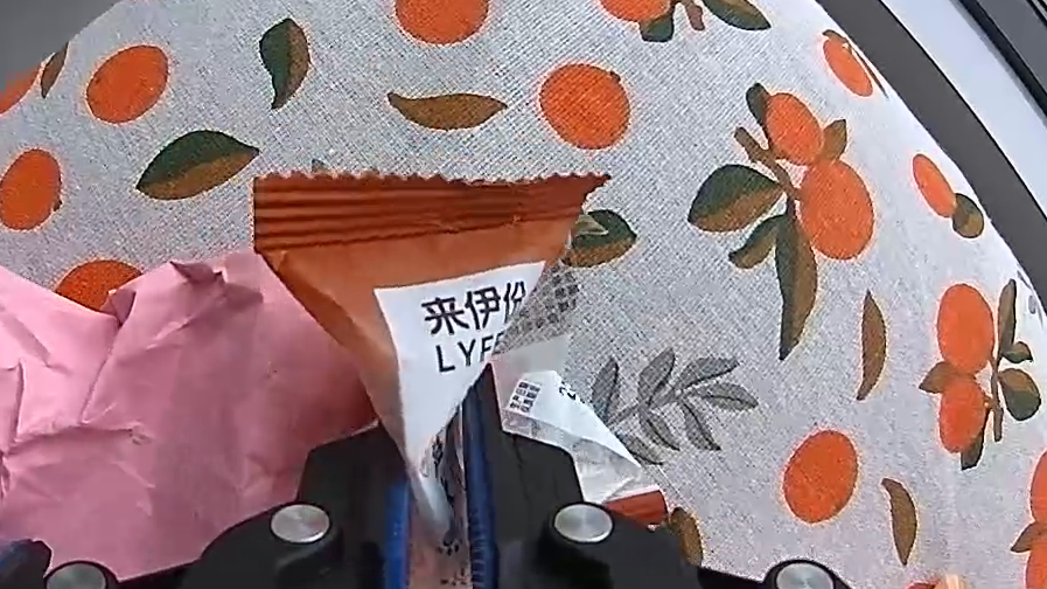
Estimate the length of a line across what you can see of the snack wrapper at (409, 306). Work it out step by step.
Actual span ≈ 3.6 cm
Opposite edges: (253, 235), (494, 345)
Apparent span = √((494 - 253)² + (345 - 235)²) = 265 px
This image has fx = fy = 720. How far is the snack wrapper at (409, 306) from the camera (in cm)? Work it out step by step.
Distance from the camera = focal length × actual span / apparent span = 720 × 3.6 / 265 = 9.8 cm
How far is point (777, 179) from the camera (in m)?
0.155
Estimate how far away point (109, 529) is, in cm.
10.1
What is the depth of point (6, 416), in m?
0.102
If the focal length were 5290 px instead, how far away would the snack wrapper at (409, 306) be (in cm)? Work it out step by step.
Distance from the camera = focal length × actual span / apparent span = 5290 × 3.6 / 265 = 71.9 cm
